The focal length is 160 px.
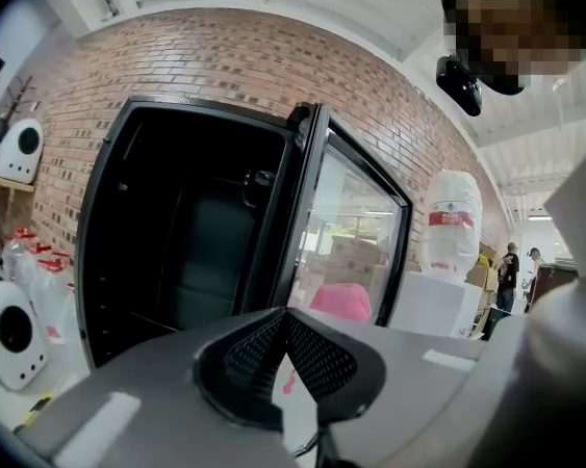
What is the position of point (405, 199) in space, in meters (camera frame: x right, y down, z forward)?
(0.280, -0.086, 0.342)

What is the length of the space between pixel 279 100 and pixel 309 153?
652 millimetres

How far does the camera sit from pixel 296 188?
0.173 metres

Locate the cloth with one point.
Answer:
(341, 300)

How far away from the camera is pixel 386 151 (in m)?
0.732

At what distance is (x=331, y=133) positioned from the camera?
0.655ft

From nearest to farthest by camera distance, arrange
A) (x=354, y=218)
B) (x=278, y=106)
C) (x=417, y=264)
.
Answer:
(x=354, y=218) → (x=278, y=106) → (x=417, y=264)

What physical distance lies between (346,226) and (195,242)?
46.4 cm

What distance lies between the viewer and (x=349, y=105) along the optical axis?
0.670 meters

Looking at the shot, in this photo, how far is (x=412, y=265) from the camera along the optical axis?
2.615ft

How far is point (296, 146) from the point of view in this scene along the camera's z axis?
0.710ft

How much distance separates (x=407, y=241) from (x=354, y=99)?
82.8 cm

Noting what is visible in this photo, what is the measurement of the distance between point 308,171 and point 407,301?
681mm

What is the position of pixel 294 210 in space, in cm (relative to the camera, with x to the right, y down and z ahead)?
(0.1, -2.6, 17.0)

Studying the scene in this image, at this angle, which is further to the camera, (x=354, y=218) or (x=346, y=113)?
(x=346, y=113)

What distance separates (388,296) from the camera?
35.3 centimetres

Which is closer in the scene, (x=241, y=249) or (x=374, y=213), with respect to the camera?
(x=374, y=213)

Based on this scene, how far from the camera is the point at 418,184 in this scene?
80.5 cm
